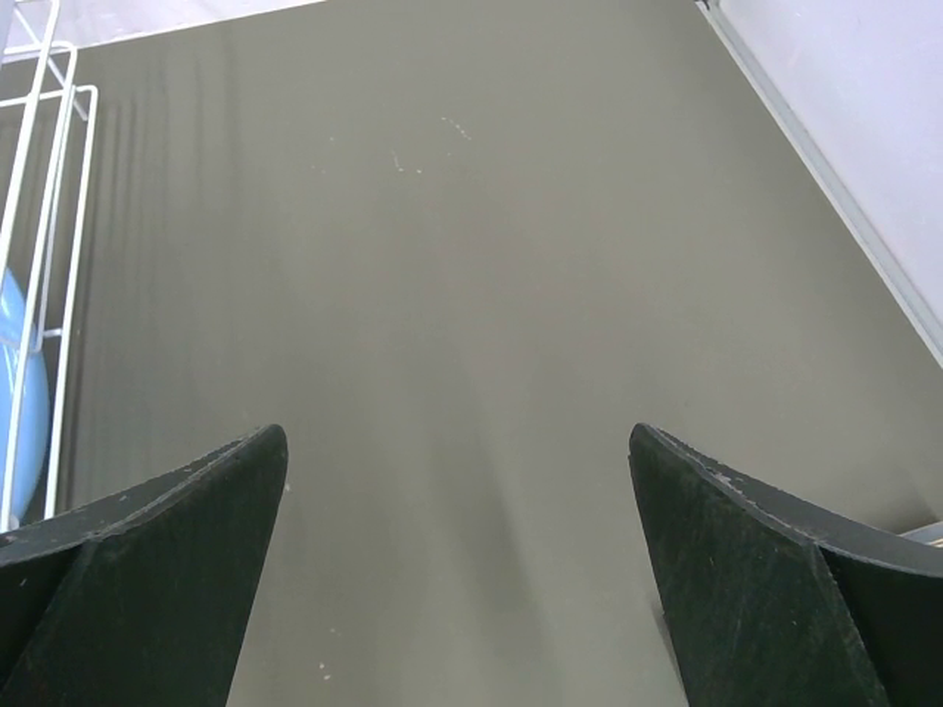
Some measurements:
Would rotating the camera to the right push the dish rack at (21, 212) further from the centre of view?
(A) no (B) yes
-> (B)
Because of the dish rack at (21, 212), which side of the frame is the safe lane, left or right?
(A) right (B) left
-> (A)
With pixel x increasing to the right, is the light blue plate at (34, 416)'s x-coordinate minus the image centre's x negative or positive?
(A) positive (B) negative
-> (B)
